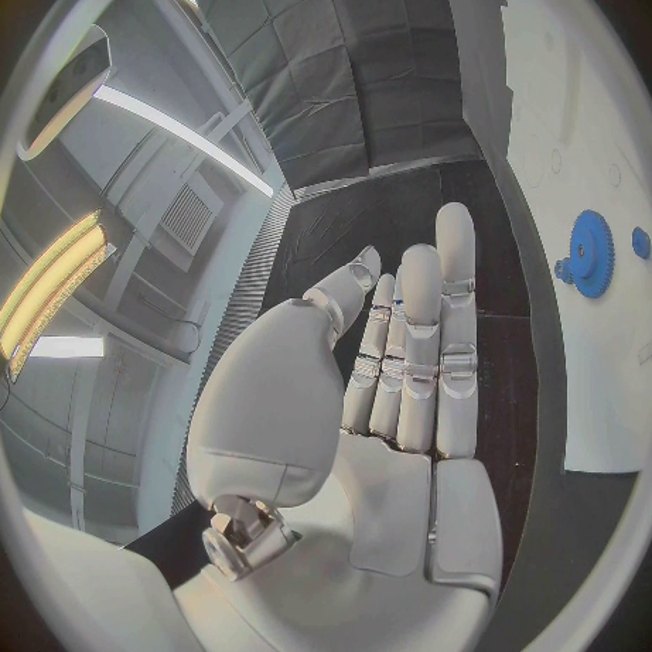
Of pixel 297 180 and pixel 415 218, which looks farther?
pixel 297 180

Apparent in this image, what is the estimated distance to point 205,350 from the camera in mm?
1282

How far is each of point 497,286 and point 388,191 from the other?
27.70 inches

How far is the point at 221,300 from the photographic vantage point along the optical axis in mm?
1384

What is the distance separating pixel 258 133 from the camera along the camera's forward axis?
183.1cm

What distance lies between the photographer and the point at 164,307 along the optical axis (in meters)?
1.357

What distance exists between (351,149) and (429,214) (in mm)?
576

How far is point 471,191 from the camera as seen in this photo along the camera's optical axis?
0.696 m

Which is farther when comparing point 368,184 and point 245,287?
point 245,287

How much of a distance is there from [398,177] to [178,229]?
176.8 centimetres

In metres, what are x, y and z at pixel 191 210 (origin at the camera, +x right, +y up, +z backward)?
(-1.231, 0.840, -1.384)

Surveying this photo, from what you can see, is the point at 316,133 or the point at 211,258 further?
the point at 211,258

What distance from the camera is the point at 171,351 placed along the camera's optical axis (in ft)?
4.347

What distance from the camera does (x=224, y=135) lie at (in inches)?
52.28

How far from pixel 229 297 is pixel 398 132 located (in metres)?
1.430

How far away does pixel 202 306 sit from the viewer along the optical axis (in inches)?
56.14

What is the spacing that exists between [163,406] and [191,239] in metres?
1.183

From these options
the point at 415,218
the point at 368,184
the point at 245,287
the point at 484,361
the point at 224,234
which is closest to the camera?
the point at 484,361

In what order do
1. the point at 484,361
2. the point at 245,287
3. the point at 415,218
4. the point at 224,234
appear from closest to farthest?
1. the point at 484,361
2. the point at 415,218
3. the point at 245,287
4. the point at 224,234

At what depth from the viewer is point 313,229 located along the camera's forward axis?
1.161 meters

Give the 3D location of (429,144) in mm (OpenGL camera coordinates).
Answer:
(567, 802, -788)

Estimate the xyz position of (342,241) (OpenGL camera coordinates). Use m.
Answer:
(0.091, 0.369, -1.000)

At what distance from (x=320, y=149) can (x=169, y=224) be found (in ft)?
4.425
